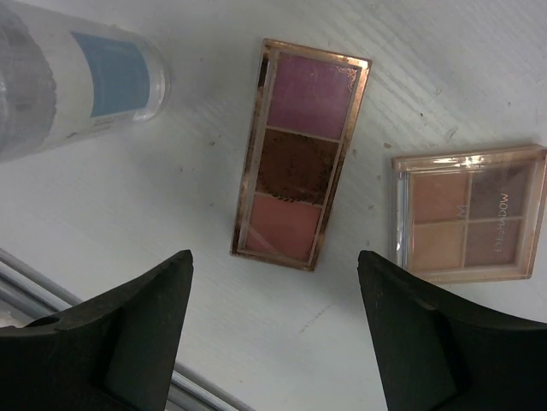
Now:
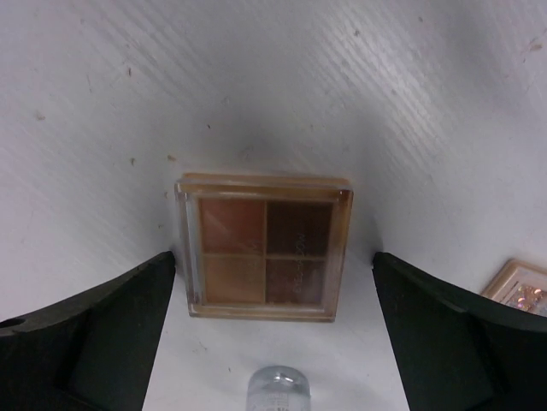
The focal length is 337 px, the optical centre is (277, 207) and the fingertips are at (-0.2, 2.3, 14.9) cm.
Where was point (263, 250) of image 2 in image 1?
[466, 215]
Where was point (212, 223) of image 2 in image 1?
[423, 197]
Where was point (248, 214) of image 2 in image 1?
[454, 185]
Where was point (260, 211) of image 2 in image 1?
[465, 180]
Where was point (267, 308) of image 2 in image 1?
[465, 271]
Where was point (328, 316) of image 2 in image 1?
[522, 274]
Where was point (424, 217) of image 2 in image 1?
out of view
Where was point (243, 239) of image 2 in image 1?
[448, 207]
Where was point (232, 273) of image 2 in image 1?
[436, 240]
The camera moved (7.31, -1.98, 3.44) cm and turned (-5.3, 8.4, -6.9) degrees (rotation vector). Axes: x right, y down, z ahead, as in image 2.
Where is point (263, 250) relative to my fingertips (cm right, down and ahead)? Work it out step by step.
In image 1: (466, 215)
Lens distortion: small
Without the rotation = (466, 215) rotated by (5.3, -8.4, 6.9) degrees = (405, 203)
Shift in x = 405 - 263 = 142 px
Pixels from centre = 405 - 277 = 128 px
Depth = (focal length * move right - pixels from centre * move ahead) / shift = (337 * 7.31 - 128 * 3.44) / 142 = (2463.47 - 440.32) / 142 = 2023.15 / 142 = 14.2 cm
Right of the camera = (x - centre x) * depth / focal length = (263 - 277) * 14.2 / 337 = -0.6 cm
Down from the camera = (y - centre y) * depth / focal length = (250 - 207) * 14.2 / 337 = 1.8 cm
Offset = (right, down, depth) - fingertips = (-0.6, 1.8, 14.2) - (-0.2, 2.3, 14.9) = (-0.4, -0.5, -0.7) cm
If I closed now, would that point be between the fingertips? yes
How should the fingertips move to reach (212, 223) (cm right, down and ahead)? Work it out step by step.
In image 1: (423, 197)
Lens distortion: small
Without the rotation = (423, 197) rotated by (5.3, -8.4, 6.9) degrees = (370, 181)
Shift in x = 370 - 212 = 158 px
Pixels from centre = 370 - 277 = 93 px
Depth = (focal length * move right - pixels from centre * move ahead) / shift = (337 * 7.31 - 93 * 3.44) / 158 = (2463.47 - 319.92) / 158 = 2143.55 / 158 = 13.6 cm
Right of the camera = (x - centre x) * depth / focal length = (212 - 277) * 13.6 / 337 = -2.6 cm
Down from the camera = (y - centre y) * depth / focal length = (223 - 207) * 13.6 / 337 = 0.6 cm
Offset = (right, down, depth) - fingertips = (-2.6, 0.6, 13.6) - (-0.2, 2.3, 14.9) = (-2.4, -1.7, -1.3) cm
If I closed now, would that point be between the fingertips? no
